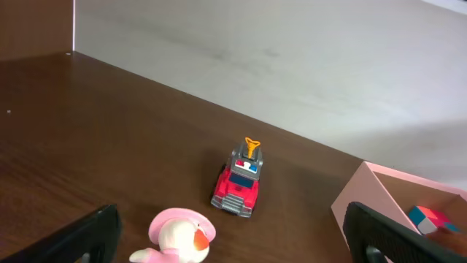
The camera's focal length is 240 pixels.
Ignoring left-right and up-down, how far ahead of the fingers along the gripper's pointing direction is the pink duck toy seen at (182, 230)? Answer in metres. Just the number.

0.088

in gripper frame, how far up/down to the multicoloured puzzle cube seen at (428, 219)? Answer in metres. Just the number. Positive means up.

-0.209

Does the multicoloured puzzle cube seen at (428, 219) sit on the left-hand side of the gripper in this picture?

no

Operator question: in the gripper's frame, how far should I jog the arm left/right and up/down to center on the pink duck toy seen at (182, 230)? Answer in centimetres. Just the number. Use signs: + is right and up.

[-4.8, -10.9]

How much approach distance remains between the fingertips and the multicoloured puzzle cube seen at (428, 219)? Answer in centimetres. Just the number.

19.7

